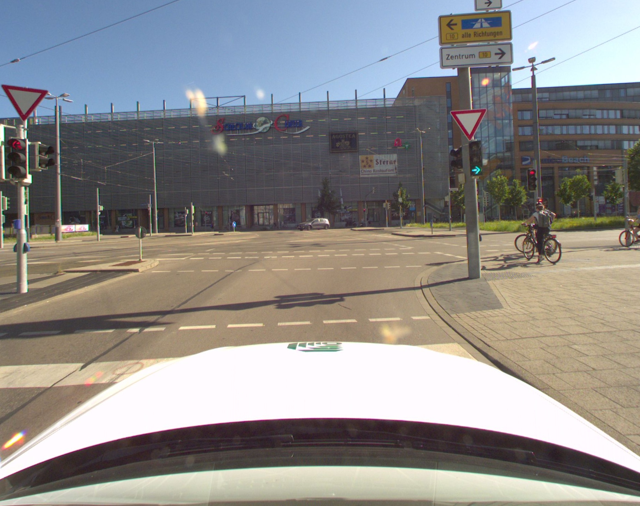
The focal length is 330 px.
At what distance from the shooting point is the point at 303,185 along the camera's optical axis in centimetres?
6172

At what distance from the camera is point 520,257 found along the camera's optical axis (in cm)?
1122

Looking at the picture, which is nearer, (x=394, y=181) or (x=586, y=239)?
(x=586, y=239)

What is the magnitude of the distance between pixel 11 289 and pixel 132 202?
64.3 metres

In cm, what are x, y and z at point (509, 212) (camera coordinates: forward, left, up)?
(6704, -3748, 818)

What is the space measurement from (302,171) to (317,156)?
49.1ft

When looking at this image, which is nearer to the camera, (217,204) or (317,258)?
(317,258)

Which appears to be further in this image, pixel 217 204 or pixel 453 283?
pixel 217 204

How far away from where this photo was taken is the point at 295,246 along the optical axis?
16902 mm

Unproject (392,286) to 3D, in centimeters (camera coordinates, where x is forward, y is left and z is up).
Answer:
(768, -161, -72)

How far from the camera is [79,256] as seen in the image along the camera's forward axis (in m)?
14.7

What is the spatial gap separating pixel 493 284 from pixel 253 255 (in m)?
9.05

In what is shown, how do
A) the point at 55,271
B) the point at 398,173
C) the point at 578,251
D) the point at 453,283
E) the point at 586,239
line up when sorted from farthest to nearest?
the point at 398,173 → the point at 586,239 → the point at 578,251 → the point at 55,271 → the point at 453,283

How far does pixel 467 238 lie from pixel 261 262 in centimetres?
1345

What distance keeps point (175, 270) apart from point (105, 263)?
374 centimetres

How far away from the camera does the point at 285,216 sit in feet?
206

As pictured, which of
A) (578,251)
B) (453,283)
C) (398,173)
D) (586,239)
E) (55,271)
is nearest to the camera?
(453,283)

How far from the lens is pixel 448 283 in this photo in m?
7.67

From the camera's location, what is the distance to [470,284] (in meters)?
7.44

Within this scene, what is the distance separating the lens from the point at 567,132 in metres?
66.7

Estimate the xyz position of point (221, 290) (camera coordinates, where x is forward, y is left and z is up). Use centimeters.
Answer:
(722, 212, -77)

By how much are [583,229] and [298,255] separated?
871 inches

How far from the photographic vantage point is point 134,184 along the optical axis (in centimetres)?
6274
